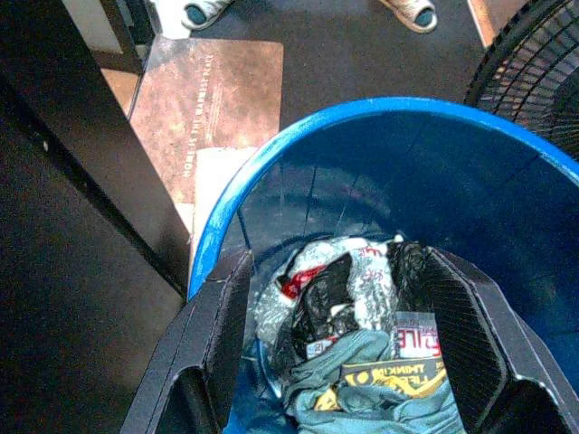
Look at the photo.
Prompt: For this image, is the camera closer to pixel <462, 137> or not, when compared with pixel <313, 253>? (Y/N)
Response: Y.

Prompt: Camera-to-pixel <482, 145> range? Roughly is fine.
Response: Roughly 299 millimeters.

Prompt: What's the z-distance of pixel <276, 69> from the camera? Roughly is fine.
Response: Roughly 1019 millimeters.

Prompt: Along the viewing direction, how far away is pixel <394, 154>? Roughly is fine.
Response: Roughly 327 millimeters.

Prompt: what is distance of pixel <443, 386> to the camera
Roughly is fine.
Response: Roughly 349 millimeters.

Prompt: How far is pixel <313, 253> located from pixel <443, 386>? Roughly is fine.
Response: Roughly 190 millimeters.

